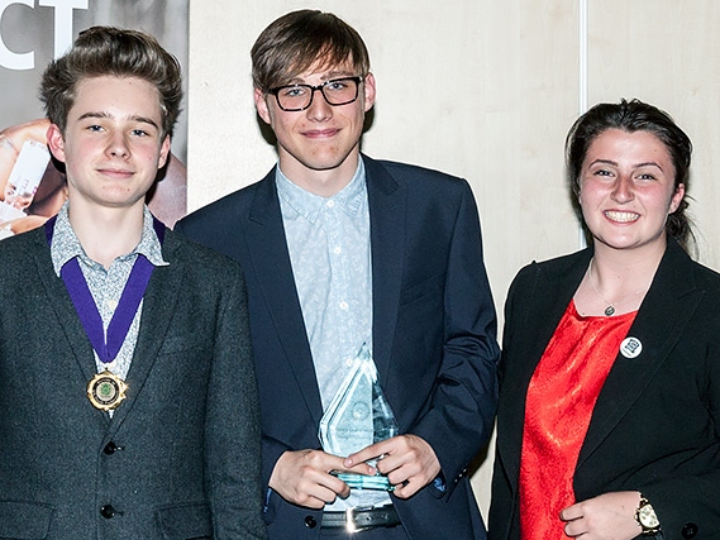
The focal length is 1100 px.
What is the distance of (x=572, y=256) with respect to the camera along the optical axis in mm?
2980

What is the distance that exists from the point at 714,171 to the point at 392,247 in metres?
1.40

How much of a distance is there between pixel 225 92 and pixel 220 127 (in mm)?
107

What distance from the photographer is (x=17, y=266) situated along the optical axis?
245 cm

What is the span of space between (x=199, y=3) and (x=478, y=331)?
139 centimetres

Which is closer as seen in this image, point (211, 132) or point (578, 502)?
point (578, 502)

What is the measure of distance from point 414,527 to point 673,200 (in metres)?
1.04

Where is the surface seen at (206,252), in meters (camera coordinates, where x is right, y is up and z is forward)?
(-0.37, 0.04, 2.63)

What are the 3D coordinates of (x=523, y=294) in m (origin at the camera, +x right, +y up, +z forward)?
(0.44, -0.07, 2.97)

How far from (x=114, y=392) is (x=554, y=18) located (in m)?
1.99

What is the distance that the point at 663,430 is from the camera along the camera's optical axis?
8.32 ft

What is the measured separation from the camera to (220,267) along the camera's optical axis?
261cm

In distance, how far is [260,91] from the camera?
2836 millimetres

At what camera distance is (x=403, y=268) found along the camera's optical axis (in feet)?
9.03

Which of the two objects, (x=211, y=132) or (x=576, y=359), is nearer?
(x=576, y=359)

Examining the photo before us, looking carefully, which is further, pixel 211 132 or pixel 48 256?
pixel 211 132

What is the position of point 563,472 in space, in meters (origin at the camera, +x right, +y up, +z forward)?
(0.49, -0.48, 2.61)

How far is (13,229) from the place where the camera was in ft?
10.7

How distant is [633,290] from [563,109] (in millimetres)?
1007

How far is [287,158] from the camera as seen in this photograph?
284cm

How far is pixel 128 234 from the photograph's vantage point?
2.56m
